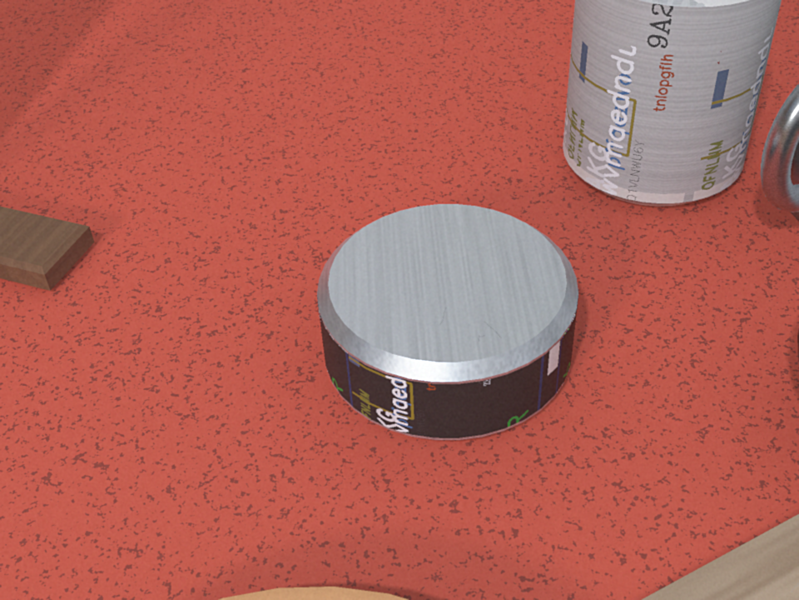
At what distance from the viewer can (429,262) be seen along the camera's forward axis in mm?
338

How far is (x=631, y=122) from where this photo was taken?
383 millimetres

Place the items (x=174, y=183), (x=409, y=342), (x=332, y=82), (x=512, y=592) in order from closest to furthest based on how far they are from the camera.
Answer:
(x=512, y=592)
(x=409, y=342)
(x=174, y=183)
(x=332, y=82)

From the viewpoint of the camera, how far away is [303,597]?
26.5 cm

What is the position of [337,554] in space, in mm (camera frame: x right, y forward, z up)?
(-18, 298, -74)

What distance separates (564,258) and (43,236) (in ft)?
0.65

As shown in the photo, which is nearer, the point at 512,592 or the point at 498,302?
the point at 512,592

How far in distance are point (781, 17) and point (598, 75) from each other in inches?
7.61

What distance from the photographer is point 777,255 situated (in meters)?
0.39

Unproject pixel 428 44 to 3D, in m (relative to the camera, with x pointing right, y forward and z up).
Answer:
(0.014, 0.514, 0.128)

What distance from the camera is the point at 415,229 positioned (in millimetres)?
351

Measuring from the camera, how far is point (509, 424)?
0.32 metres

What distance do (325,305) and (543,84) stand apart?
20.8 centimetres

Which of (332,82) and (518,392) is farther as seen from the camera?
(332,82)

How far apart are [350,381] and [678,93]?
0.16 m

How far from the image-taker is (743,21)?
353mm

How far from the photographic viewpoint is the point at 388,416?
321mm

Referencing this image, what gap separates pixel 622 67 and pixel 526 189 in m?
0.07

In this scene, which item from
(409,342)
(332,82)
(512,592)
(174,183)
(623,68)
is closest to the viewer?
(512,592)

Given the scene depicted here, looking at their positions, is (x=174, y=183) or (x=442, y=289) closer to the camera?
(x=442, y=289)

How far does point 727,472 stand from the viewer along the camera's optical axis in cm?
31.4

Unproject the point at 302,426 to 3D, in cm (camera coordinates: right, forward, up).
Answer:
(-3.2, 33.4, -4.1)

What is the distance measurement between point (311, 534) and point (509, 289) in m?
0.10
